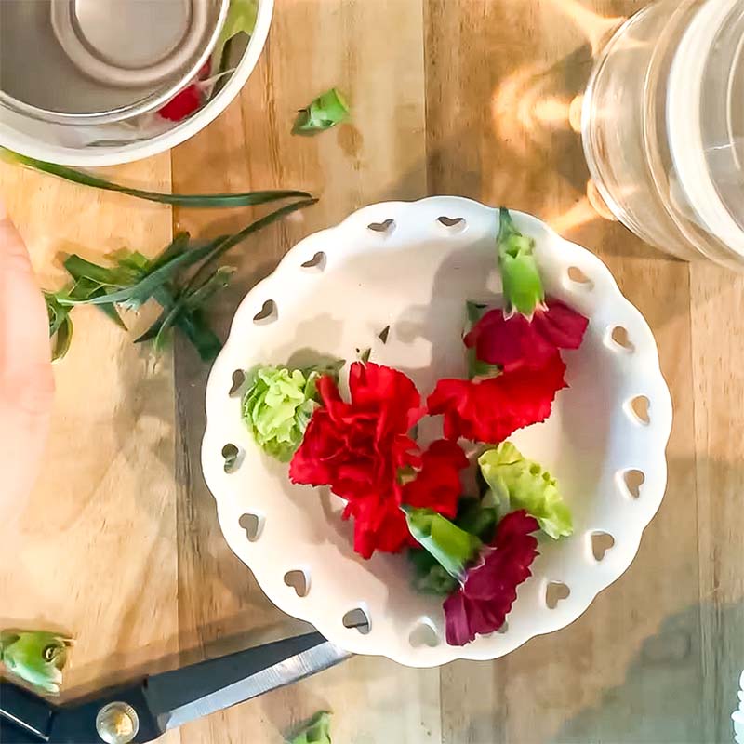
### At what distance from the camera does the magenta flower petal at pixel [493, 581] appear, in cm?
54.9cm

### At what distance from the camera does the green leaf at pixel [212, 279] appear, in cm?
57.6cm

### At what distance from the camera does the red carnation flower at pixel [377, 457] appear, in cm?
55.6cm

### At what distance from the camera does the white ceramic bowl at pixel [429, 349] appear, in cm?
59.2cm

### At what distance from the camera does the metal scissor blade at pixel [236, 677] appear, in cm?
57.0cm

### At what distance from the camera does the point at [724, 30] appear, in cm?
54.9cm

